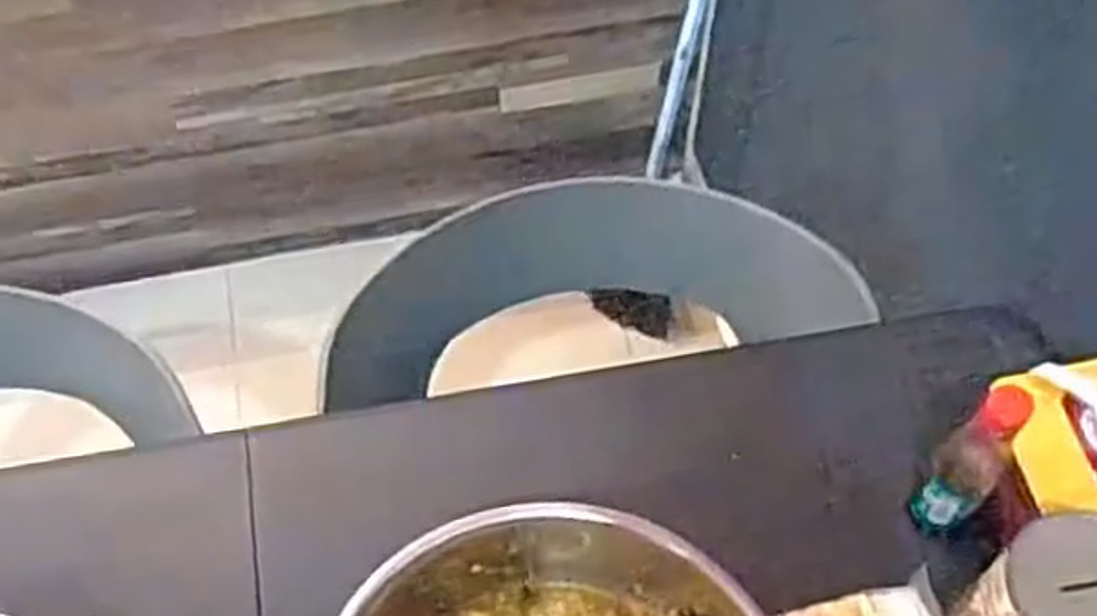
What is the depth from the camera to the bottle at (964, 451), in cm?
70.3
